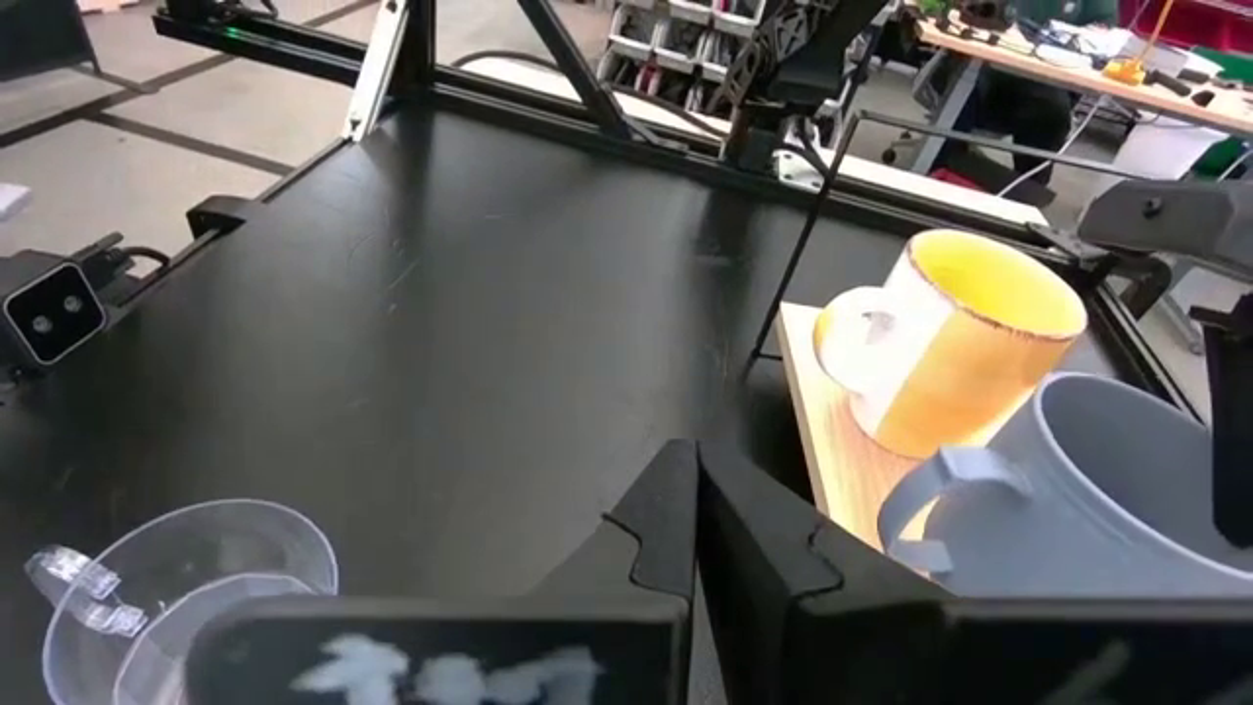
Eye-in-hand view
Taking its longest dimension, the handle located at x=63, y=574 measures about 3.8 cm.
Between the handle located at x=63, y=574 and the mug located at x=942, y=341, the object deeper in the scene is the mug.
